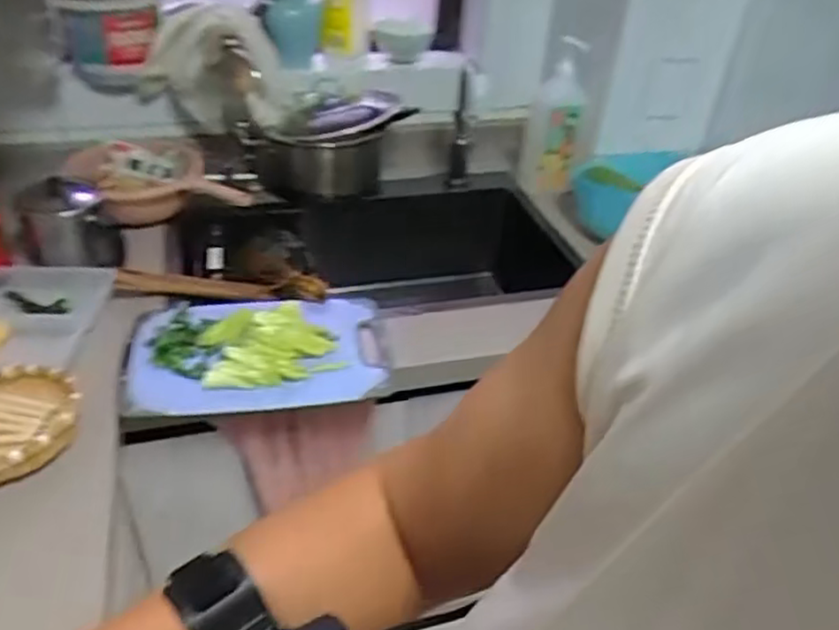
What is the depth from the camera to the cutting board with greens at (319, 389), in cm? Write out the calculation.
Edges: (124, 370), (379, 354)
Real size across the line of sight ≈ 33.3 cm
Apparent size = √((379 − 124)² + (370 − 354)²) = 256 px
Focal length ≈ 690 px
Distance = focal length × real size ÷ apparent size = 690 × 33.3 ÷ 256 = 89.8 cm
